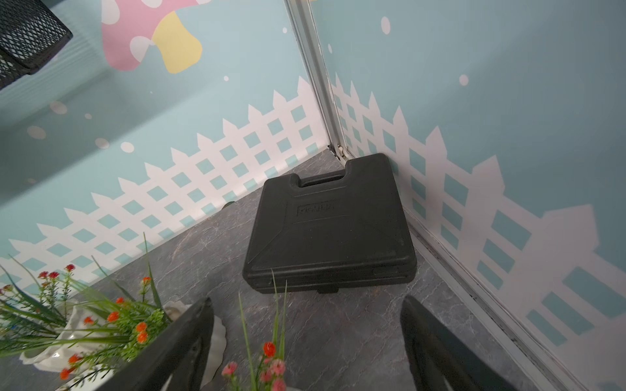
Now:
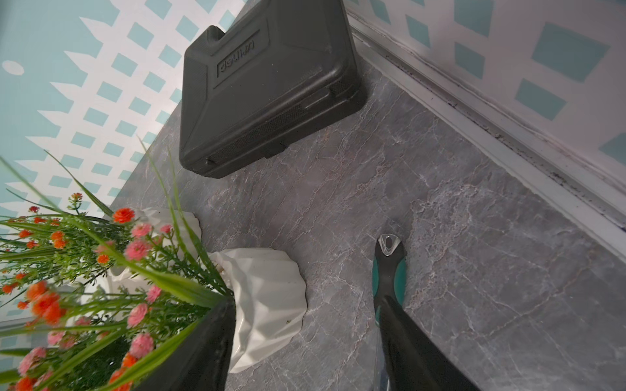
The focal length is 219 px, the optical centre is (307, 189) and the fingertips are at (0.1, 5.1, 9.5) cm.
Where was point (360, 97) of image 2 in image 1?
[412, 275]
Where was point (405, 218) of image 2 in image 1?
out of view
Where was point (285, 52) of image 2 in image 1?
[363, 227]
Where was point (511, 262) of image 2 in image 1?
out of view
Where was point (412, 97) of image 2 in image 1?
[450, 289]
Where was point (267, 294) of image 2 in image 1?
out of view
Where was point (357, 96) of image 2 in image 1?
[411, 275]
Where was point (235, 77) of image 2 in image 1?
[315, 224]
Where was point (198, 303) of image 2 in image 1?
out of view
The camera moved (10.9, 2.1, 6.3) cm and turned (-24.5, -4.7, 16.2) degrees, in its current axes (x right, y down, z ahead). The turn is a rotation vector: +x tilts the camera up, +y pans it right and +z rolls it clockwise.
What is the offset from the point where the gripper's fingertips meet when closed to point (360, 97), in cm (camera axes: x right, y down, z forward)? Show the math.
Same point in image 1: (412, 275)
Lens distortion: small
Without the rotation = (412, 275) rotated by (24.5, 4.7, -16.2) degrees = (437, 145)
Shift in x = 437 - 360 = 77 px
Pixels from centre = 437 - 307 = 130 px
Depth = (focal length * move right - pixels from centre * move ahead) / shift = (219 * 10.9 - 130 * 6.3) / 77 = (2387.1 - 819) / 77 = 1568.1 / 77 = 20.4 cm
Right of the camera ~ 4.9 cm
Down from the camera ~ -8.0 cm
From the fingertips = (right, down, depth) - fingertips = (4.9, -8.0, 20.4) - (0.1, 5.1, 9.5) = (4.8, -13.1, 10.9) cm
If I closed now, would that point be between the fingertips? no
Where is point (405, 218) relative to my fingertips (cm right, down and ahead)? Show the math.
Same point in image 1: out of view, so can't triangulate
Depth by eye ~ 18.0 cm
Right of the camera ~ 8.0 cm
Down from the camera ~ 2.2 cm
From the fingertips = (right, down, depth) - fingertips = (8.0, 2.2, 18.0) - (0.1, 5.1, 9.5) = (7.9, -2.9, 8.5) cm
If I closed now, would that point be between the fingertips? no
